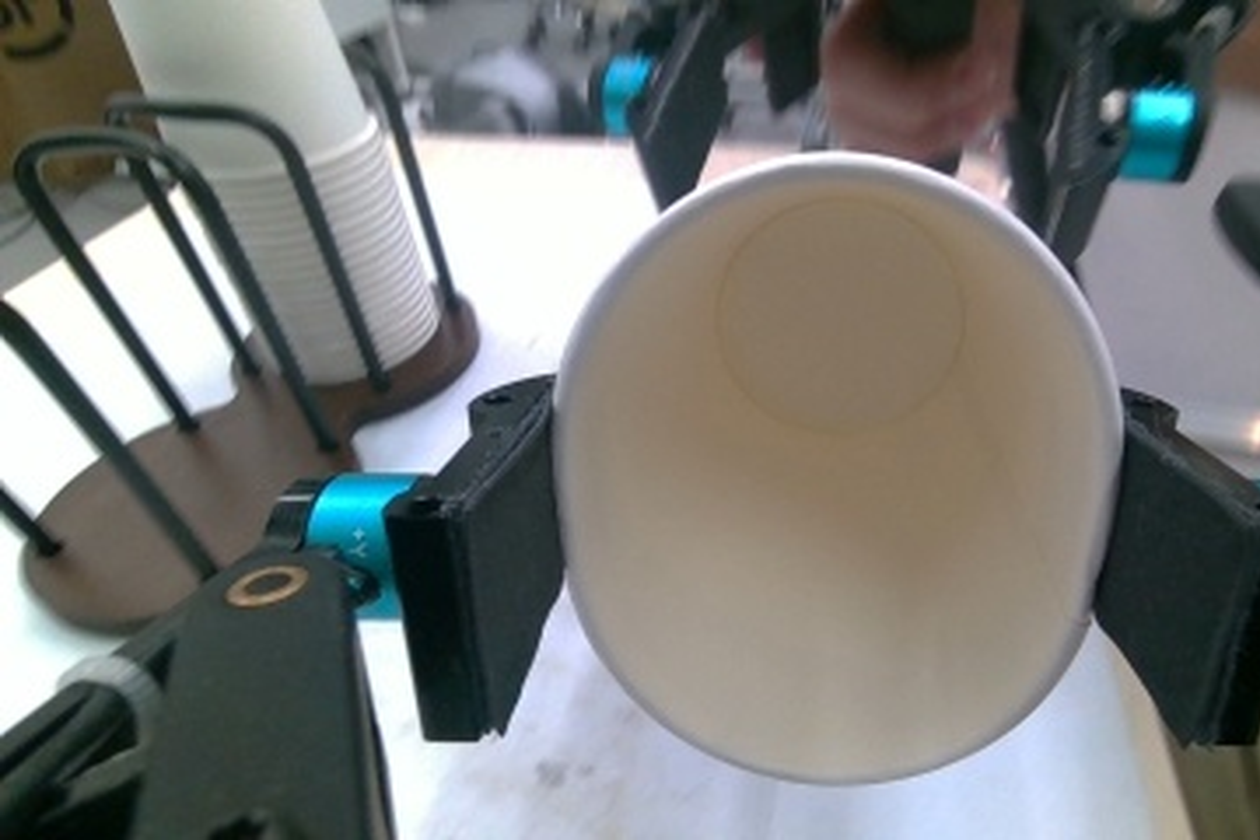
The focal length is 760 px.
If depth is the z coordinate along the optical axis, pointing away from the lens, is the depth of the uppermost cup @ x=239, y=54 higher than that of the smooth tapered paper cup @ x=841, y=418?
Yes.

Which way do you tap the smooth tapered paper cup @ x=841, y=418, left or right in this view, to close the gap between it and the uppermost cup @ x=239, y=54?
Left.

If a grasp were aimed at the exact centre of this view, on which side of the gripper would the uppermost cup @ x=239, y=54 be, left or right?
Left.

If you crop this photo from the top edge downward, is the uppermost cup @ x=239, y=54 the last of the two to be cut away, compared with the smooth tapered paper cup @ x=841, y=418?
No.

